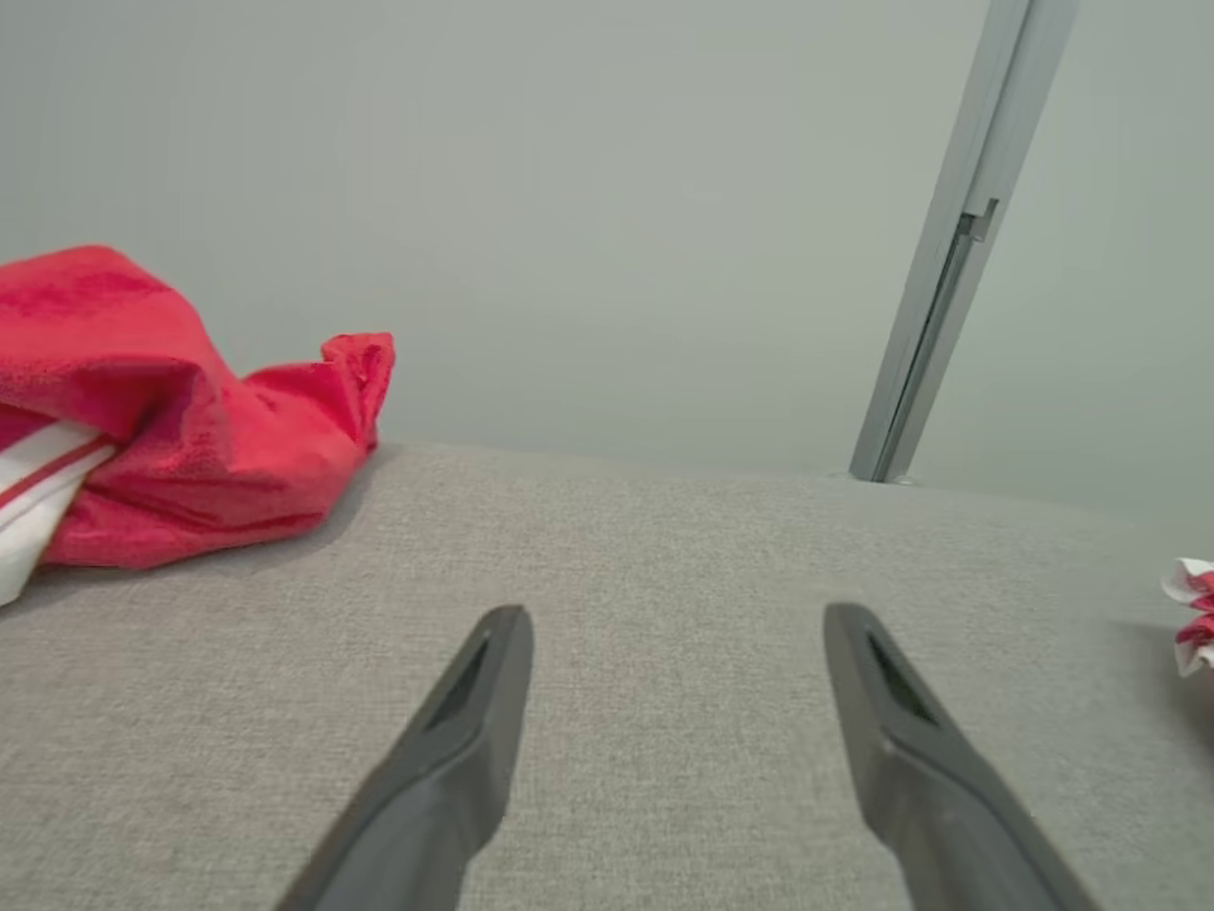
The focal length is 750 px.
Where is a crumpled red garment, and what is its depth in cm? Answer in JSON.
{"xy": [18, 419], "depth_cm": 21.8}
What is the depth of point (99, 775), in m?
0.182
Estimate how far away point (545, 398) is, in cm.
65.9
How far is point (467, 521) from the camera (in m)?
0.310
